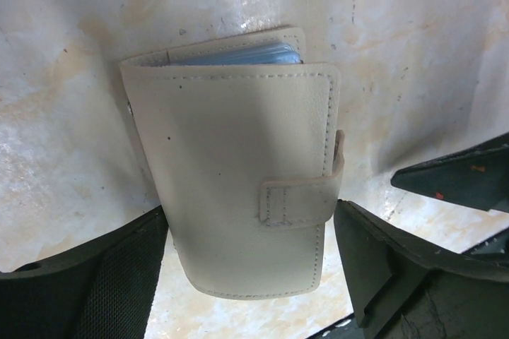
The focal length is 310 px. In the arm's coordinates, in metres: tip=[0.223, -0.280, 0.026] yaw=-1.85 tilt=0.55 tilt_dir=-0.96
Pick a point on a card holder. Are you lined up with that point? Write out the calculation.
Card holder: pixel (235, 121)
Spot straight below the gripper: (254, 209)
Gap right in the picture ≈ -0.015 m
Gap up in the picture ≈ 0.053 m
Picture right, in the arm's axes = (cos(yaw), sin(yaw)) = (cos(-1.85), sin(-1.85)) = (-0.276, -0.961)
Picture up, in the arm's axes = (-sin(yaw), cos(yaw)) = (0.961, -0.276)
Move = gap right × picture right + gap up × picture up = -0.015 × (-0.276, -0.961) + 0.053 × (0.961, -0.276) = (0.055, 0.000) m
New position = tip + move = (0.223, -0.280) + (0.055, 0.000) = (0.278, -0.280) m
Length of the move = √(0.055² + 0.000²) = 0.055 m
Lined up (within 0.02 m)? 0.055 ≥ 0.02, so no
